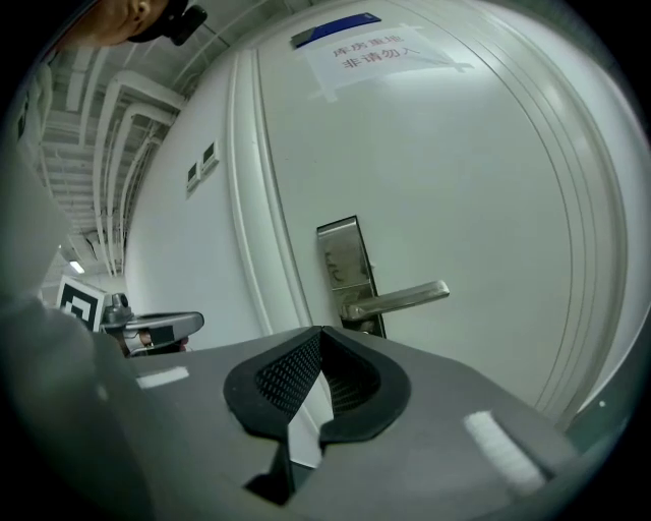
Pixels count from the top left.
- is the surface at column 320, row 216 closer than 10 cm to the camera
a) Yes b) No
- b
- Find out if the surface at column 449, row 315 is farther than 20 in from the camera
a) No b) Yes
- a
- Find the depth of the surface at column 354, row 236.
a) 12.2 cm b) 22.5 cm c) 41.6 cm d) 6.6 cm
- b
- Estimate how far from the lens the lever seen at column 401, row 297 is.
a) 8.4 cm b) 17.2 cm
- b
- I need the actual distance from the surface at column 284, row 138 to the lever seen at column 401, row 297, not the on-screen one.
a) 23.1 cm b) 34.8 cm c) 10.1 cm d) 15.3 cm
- b
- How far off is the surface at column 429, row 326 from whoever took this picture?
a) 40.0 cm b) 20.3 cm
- b
